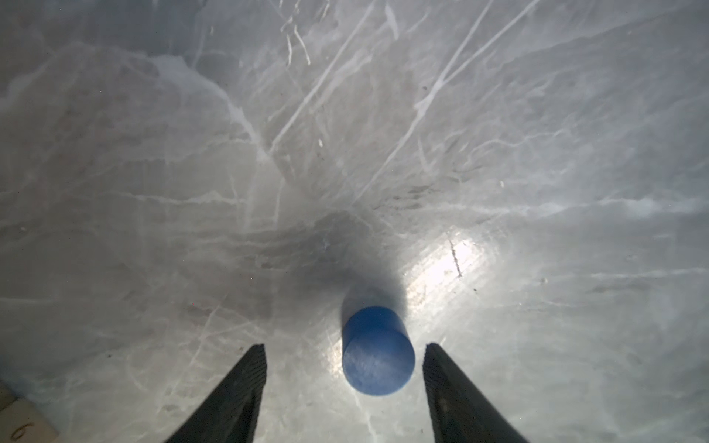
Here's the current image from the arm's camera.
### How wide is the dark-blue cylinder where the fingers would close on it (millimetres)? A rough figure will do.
29

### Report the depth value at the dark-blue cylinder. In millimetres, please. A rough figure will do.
100

